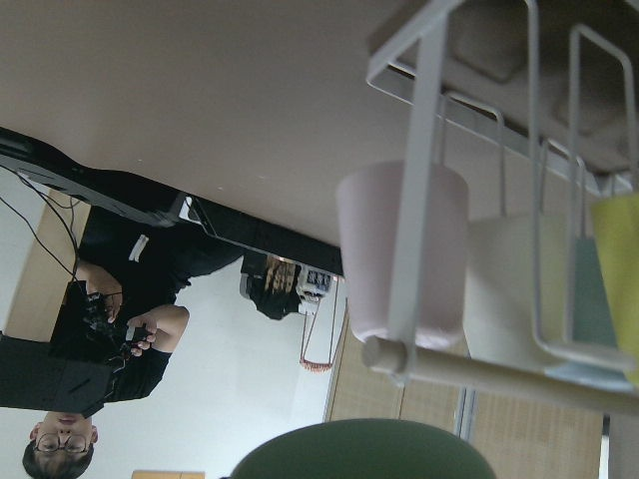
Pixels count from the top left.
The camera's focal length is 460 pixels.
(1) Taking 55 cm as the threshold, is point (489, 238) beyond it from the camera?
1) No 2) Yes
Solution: 1
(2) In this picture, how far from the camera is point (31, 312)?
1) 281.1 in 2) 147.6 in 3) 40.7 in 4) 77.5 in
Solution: 3
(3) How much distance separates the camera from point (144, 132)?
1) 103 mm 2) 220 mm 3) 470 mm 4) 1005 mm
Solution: 3
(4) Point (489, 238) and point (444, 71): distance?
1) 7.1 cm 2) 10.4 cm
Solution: 2
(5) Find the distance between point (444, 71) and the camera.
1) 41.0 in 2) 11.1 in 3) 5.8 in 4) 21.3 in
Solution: 2
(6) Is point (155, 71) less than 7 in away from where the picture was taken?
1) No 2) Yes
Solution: 1
